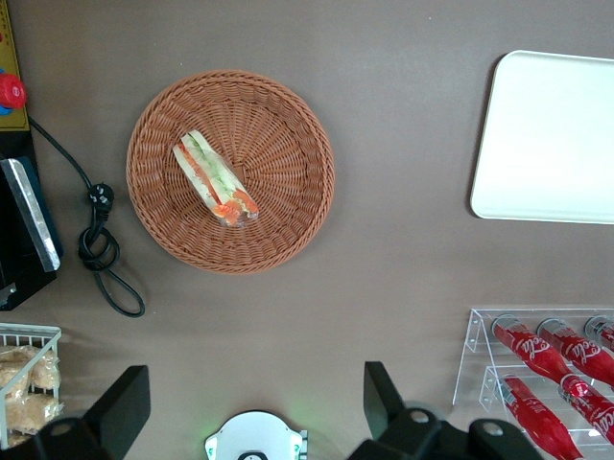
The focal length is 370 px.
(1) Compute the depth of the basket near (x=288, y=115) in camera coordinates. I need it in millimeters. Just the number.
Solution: 543
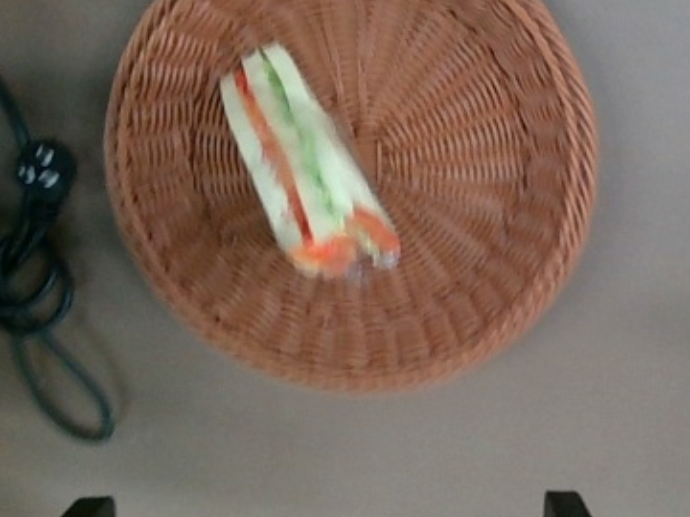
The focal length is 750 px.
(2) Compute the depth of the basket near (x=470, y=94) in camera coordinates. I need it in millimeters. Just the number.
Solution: 464
